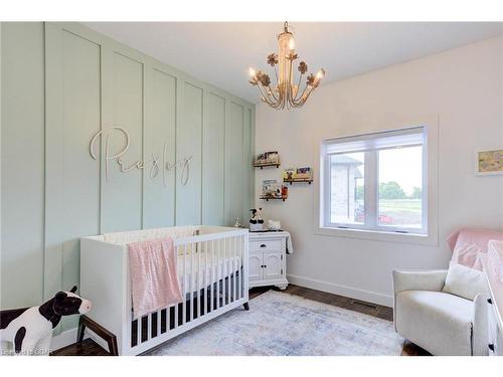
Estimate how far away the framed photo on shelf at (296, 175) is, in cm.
321.5
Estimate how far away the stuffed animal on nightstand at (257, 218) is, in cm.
322.3
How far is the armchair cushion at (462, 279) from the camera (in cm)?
179.3
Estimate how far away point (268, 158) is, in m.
3.479
